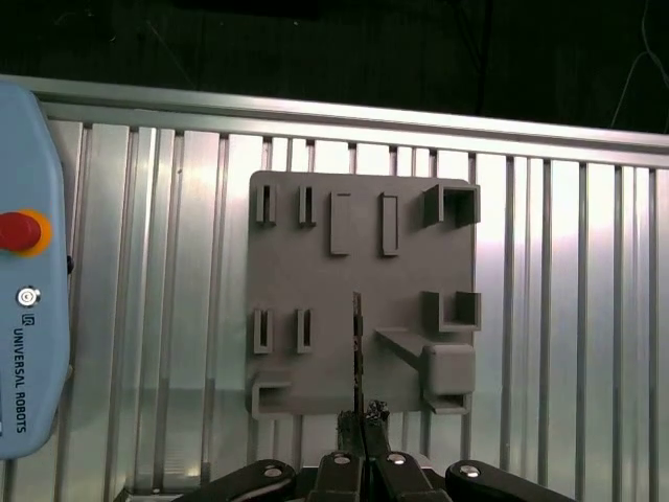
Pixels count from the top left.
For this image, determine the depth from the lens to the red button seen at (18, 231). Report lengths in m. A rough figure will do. Around 0.30 m.
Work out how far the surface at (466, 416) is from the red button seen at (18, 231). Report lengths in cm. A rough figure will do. Around 41 cm.
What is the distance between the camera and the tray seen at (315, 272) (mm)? Around 374 mm.
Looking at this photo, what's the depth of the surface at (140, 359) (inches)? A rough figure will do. Around 14 in.
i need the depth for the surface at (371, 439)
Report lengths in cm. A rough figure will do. Around 14 cm.
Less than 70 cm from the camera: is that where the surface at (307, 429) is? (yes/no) Yes.
